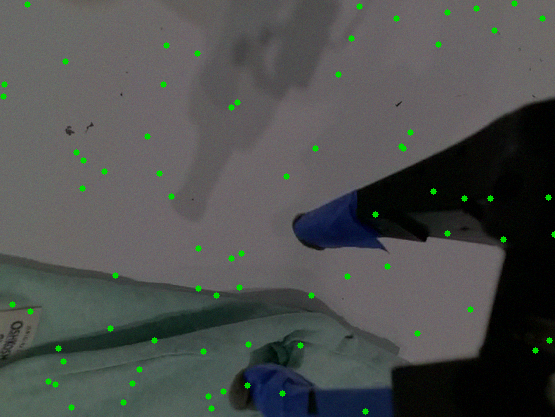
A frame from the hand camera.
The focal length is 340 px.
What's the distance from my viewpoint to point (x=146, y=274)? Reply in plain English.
Roughly 134 millimetres.

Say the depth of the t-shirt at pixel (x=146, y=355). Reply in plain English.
124 millimetres.

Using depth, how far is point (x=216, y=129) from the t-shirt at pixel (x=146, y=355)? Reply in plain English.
The distance is about 90 millimetres.

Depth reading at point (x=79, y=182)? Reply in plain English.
Estimated at 115 millimetres.

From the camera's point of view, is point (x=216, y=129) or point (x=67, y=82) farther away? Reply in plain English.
Point (x=216, y=129) is the farther one.

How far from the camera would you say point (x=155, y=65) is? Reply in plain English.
Maybe 123 millimetres.

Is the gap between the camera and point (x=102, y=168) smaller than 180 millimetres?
Yes

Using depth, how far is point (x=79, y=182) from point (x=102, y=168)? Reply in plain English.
Approximately 9 millimetres.

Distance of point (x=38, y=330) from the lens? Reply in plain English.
Roughly 113 millimetres.

